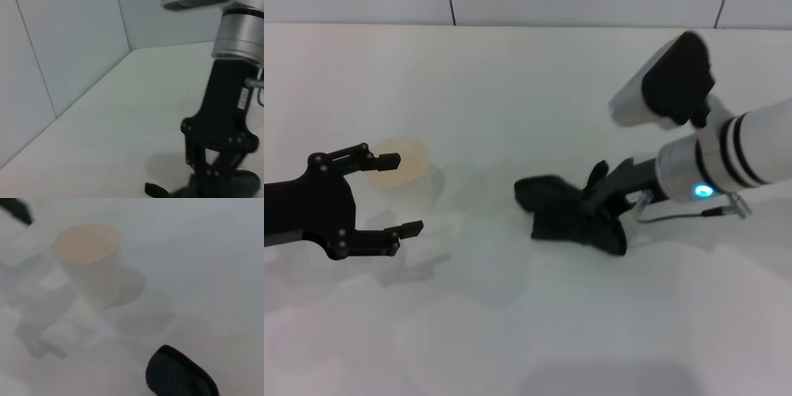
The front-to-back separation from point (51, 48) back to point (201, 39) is 10.1 inches.
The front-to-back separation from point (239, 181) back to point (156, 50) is 24.1 inches.
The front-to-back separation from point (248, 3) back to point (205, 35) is 22.9 inches.
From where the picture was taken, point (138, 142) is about 22.3 inches away.
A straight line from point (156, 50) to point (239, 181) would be 25.6 inches long.
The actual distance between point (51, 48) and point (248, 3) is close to 17.1 inches.
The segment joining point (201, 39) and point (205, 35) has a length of 0.6 inches.
